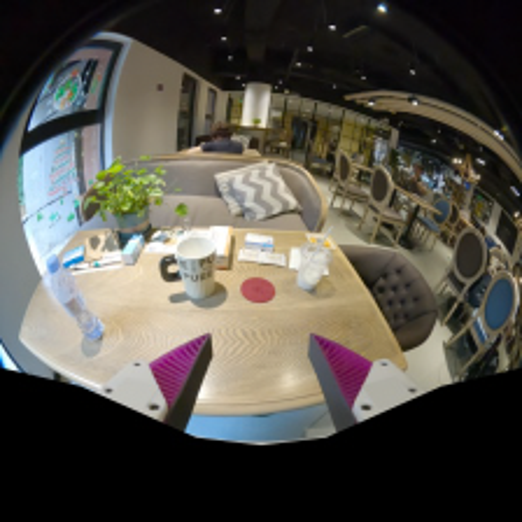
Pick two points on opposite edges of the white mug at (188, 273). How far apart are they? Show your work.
Physical span ≈ 13.1 cm
Opposite edges: (188, 238), (188, 294)
Span in the image = 294 - 238 = 56 px
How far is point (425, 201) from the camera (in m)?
2.169
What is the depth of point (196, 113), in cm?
358.4
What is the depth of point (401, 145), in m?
4.805
